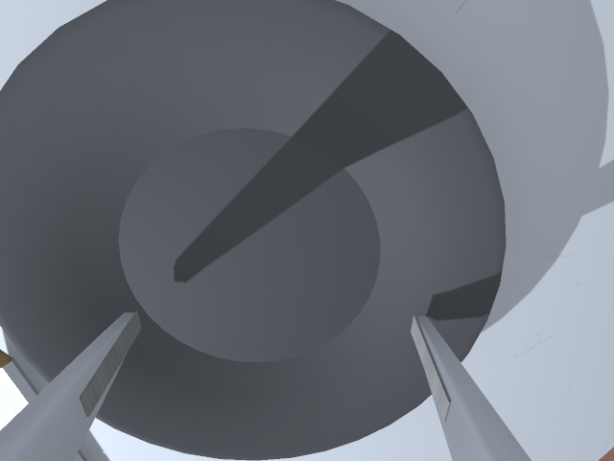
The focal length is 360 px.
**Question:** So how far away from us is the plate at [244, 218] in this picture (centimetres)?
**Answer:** The depth is 13.2 centimetres.

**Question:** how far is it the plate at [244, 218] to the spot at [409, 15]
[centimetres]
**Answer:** Looks like 8.5 centimetres.

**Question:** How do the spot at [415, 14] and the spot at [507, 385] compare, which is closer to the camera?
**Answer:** The spot at [415, 14] is in front.

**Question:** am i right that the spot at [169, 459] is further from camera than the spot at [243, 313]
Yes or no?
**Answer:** Yes

